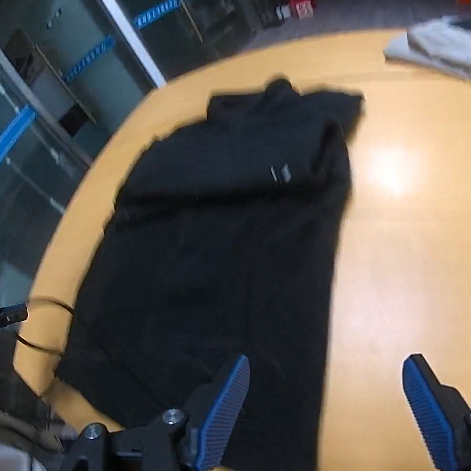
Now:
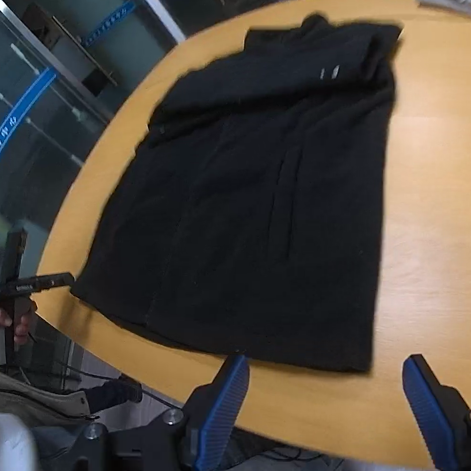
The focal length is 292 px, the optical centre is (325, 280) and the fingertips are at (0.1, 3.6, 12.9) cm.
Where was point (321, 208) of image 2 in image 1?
[273, 333]
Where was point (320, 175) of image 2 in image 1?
[271, 295]
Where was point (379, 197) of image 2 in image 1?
[326, 322]
